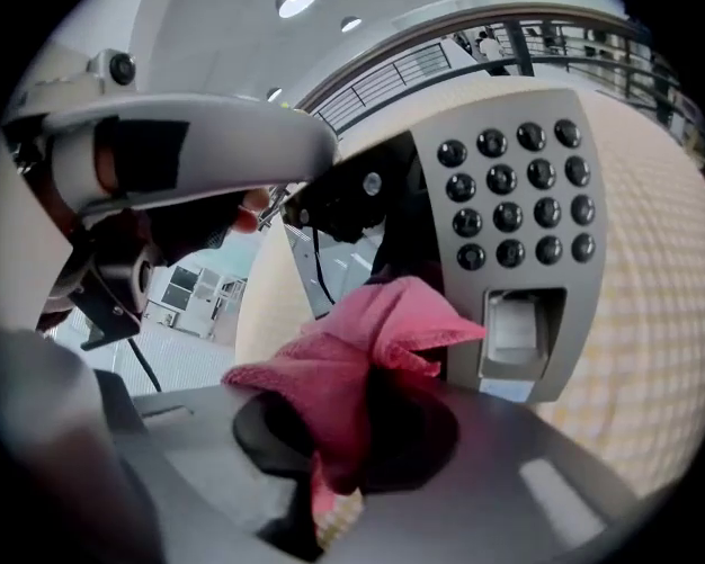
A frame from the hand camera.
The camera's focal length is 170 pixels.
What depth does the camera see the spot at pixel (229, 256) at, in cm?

188.5cm.

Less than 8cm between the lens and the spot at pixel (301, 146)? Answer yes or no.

Yes.

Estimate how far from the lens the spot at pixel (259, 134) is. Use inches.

1.6in.

